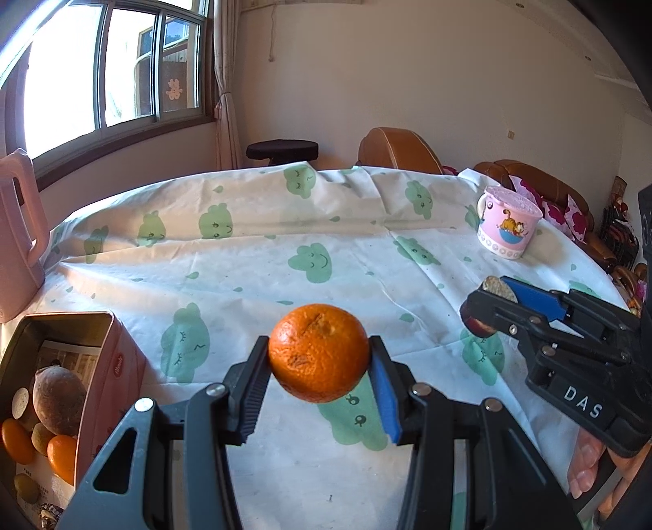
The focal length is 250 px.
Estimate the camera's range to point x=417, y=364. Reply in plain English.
The camera is separated from point x=417, y=364 by 6.4 in.
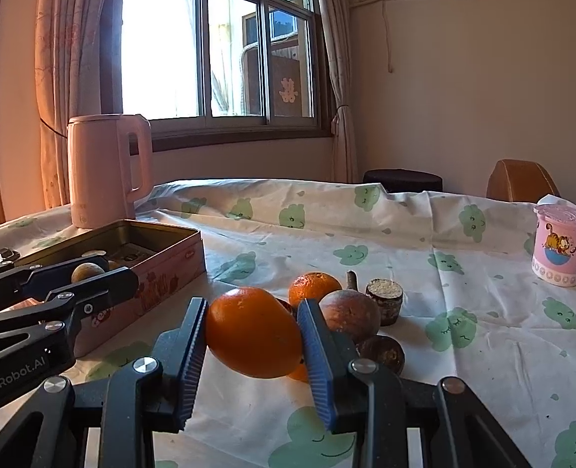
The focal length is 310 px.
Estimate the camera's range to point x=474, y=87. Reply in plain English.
The camera is separated from point x=474, y=87 by 73.7 in.
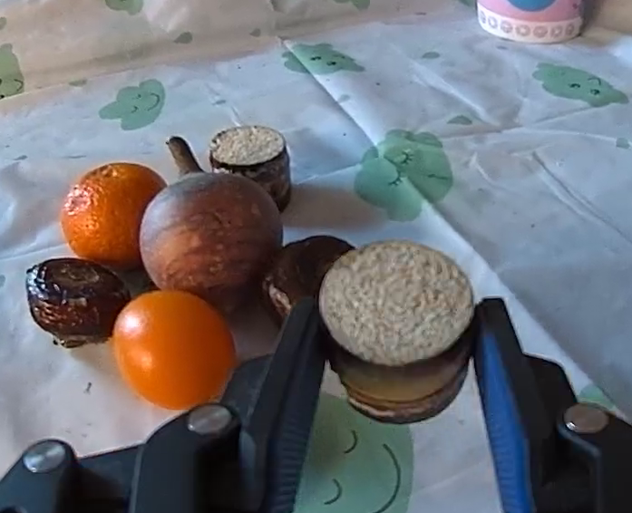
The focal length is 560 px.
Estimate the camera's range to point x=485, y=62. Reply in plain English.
The camera is separated from point x=485, y=62 by 13.3 in.
